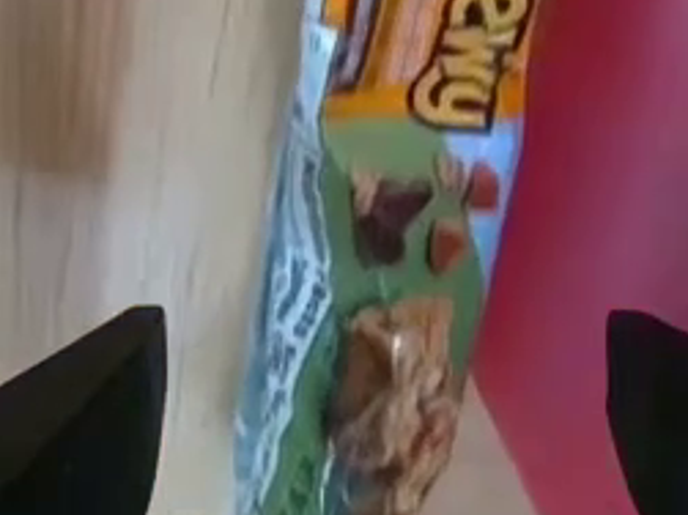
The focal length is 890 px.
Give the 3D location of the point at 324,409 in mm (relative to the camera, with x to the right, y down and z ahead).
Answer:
(-3, 21, 128)

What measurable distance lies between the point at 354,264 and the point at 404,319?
11 millimetres

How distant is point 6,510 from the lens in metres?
0.062

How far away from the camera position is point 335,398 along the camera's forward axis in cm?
12.7

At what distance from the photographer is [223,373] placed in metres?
0.147

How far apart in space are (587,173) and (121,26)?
65 millimetres

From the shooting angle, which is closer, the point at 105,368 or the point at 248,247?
the point at 105,368

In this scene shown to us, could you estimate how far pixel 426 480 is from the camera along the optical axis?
0.137 meters

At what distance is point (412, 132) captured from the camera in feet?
0.375

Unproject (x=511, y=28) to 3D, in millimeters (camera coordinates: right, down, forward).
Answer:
(21, -29, 112)

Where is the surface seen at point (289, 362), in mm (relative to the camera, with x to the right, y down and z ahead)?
(-8, 15, 129)

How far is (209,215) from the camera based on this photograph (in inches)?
5.10

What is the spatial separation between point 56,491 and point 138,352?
0.022m

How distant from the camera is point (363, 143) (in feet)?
0.370

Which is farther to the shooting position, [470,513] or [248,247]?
[470,513]

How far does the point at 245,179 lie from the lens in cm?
12.8

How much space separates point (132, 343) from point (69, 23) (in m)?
0.042

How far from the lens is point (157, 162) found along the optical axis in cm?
12.2

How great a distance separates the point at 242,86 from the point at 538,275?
0.052m

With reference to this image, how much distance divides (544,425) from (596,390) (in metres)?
0.015

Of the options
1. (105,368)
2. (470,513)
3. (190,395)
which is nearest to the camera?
(105,368)

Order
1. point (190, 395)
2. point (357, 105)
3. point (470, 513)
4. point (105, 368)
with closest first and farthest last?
point (105, 368) < point (357, 105) < point (190, 395) < point (470, 513)
